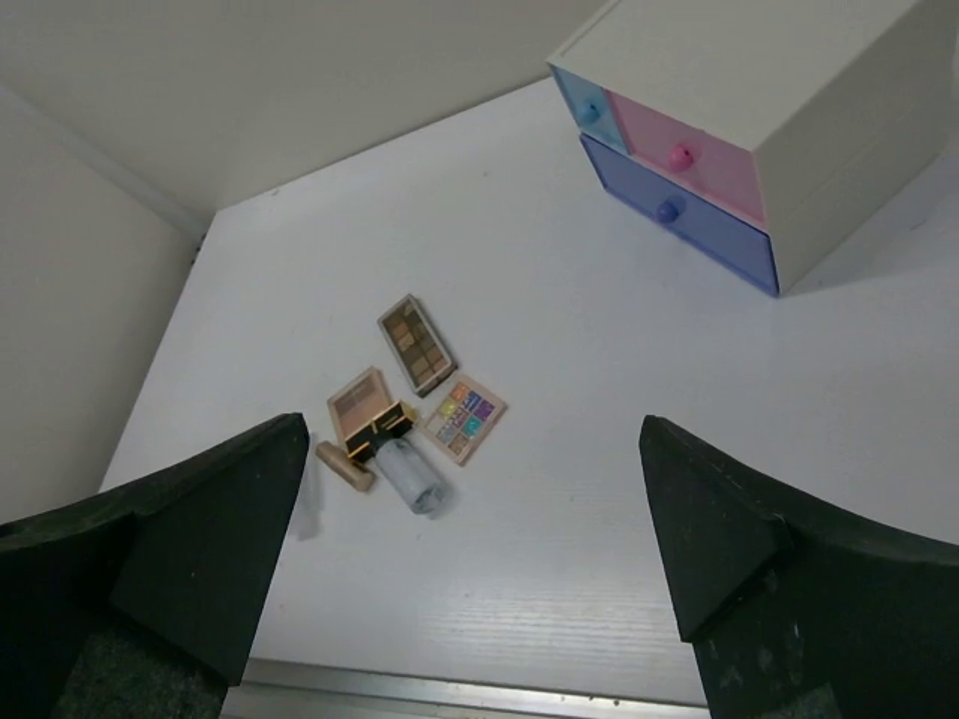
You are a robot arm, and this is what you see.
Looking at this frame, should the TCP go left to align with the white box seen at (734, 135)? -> No.
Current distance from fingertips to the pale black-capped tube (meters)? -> 0.377 meters.
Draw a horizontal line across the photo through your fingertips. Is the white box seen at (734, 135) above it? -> Yes.
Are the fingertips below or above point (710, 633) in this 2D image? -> Above.
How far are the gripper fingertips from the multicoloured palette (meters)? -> 0.408 meters.
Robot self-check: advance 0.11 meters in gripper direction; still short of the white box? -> Yes.
